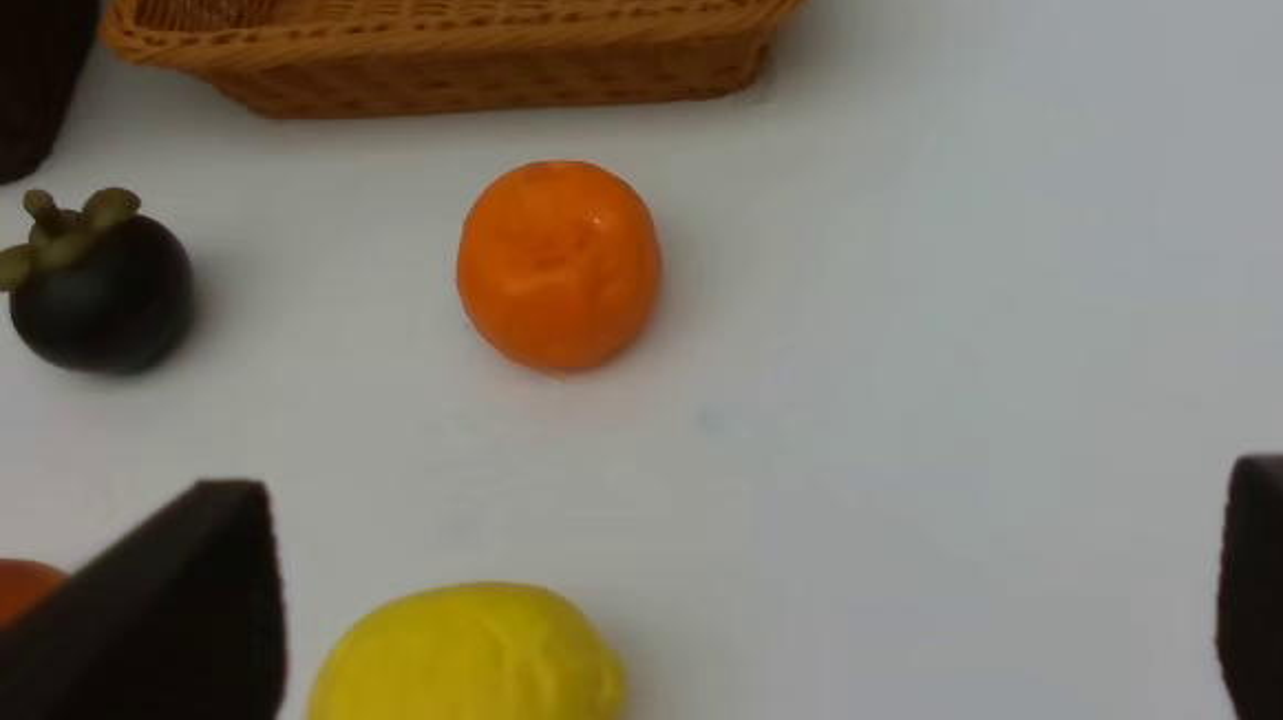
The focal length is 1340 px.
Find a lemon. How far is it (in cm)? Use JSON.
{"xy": [469, 661], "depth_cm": 34.4}
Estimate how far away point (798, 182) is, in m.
0.523
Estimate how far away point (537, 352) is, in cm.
45.0
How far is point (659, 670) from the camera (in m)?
0.396
